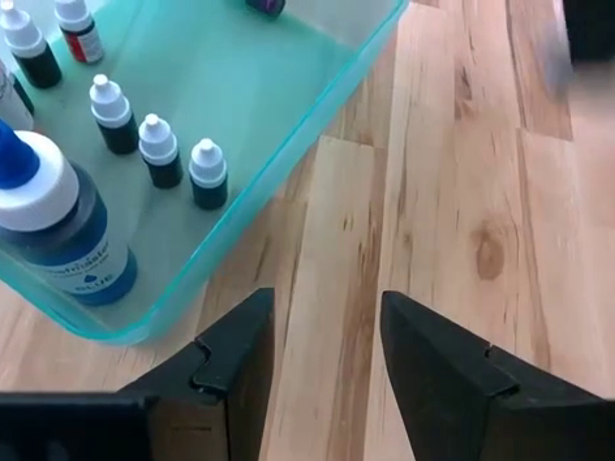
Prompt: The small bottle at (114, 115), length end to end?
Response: 2 inches.

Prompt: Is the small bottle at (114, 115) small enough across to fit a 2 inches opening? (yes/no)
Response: Yes.

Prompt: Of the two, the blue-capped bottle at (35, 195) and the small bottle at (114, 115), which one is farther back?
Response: The small bottle.

